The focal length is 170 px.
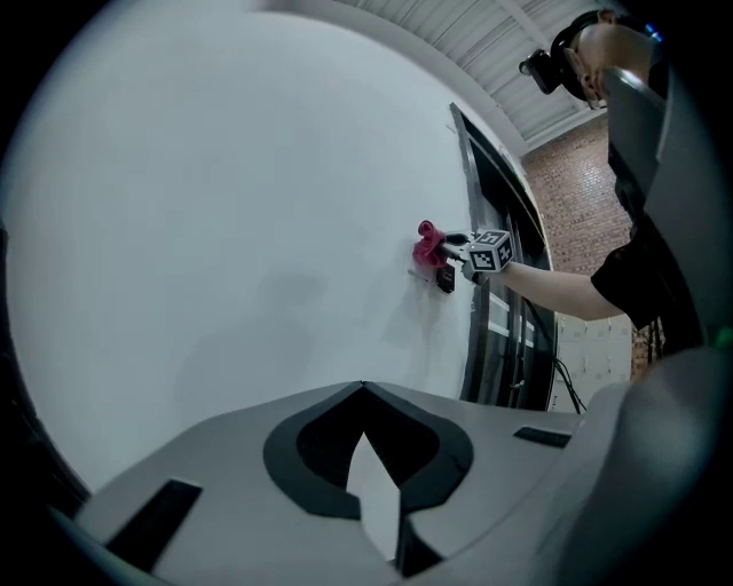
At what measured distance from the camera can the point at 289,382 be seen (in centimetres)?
28.3

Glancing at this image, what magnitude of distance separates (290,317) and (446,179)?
0.80 meters

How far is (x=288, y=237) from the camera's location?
0.33m

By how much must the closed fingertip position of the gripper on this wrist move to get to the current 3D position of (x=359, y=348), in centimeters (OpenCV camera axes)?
(-2.2, 7.4, 24.4)

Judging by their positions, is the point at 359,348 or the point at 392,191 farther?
the point at 392,191

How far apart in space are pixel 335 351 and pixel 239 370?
18.1cm

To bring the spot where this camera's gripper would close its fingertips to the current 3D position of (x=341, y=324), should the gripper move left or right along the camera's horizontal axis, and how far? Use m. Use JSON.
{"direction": "left", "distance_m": 0.056}

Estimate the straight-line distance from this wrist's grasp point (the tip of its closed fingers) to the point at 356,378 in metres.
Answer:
0.27

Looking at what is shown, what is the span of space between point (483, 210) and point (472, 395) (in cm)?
78.4

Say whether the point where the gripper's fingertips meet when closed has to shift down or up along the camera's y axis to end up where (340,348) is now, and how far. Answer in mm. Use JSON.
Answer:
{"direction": "down", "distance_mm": 69}

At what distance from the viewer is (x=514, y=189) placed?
1190 millimetres

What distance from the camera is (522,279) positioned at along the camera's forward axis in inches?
12.06

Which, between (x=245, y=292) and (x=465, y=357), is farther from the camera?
(x=465, y=357)

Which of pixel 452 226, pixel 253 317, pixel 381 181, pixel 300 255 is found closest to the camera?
pixel 253 317

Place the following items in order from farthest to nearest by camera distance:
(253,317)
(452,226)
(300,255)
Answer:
(452,226)
(300,255)
(253,317)

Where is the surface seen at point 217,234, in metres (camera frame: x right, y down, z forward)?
(-0.282, -0.103, 0.261)

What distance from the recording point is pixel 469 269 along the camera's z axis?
37.7cm

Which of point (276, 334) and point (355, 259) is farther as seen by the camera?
point (355, 259)

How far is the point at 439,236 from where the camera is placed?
16.27 inches

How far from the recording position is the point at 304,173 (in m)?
0.36

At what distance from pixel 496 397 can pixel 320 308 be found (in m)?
1.31

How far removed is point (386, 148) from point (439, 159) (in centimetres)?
32.5

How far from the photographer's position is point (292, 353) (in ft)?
0.97

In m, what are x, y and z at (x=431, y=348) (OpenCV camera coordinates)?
(0.179, 0.165, 0.442)

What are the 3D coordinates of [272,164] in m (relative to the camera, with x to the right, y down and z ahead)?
(-0.218, -0.290, 0.323)

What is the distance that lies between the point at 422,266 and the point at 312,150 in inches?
17.23

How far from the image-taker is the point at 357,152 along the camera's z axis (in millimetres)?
444
